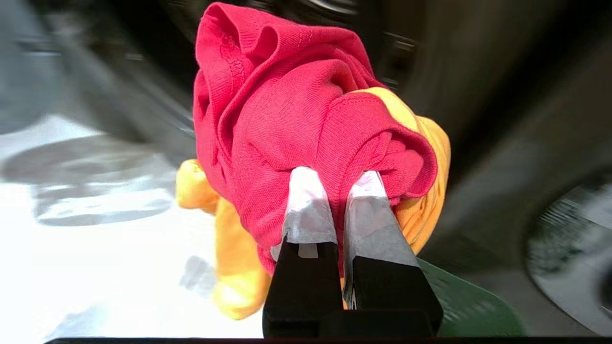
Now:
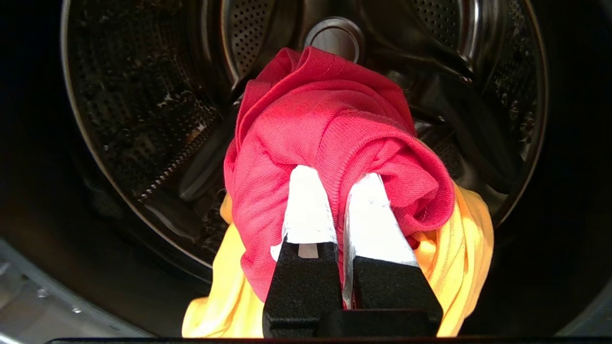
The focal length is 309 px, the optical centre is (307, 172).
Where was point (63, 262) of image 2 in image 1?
[115, 30]
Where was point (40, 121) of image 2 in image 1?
out of view
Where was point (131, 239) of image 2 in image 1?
[153, 31]
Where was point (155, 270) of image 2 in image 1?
[167, 55]
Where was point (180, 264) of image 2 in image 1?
[183, 56]
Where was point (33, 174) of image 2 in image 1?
out of view
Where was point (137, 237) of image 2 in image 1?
[157, 32]
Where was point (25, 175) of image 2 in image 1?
out of view
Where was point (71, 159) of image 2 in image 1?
out of view
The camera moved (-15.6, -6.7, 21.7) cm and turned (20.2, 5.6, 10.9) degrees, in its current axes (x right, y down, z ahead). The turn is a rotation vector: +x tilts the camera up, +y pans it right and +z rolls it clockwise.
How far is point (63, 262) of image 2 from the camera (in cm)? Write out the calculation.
Same point in image 1: (115, 30)
Lens distortion: small
With the camera's turn undone = (115, 30) rotated by (-20.2, -5.6, -10.9) degrees = (73, 182)
Parallax in y = 182 - 262 = -80 px
Pixels from centre = 182 - 172 = 10 px
Depth = (focal length · move down - pixels from centre · move ahead) / parallax = (309 · (-6.7) - 10 · 21.7) / (-80) = (-2070.3 - 217) / (-80) = -2287.3 / (-80) = 28.6 cm
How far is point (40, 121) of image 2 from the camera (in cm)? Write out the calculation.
Same point in image 1: out of view, so can't triangulate
Depth ≈ 27.1 cm
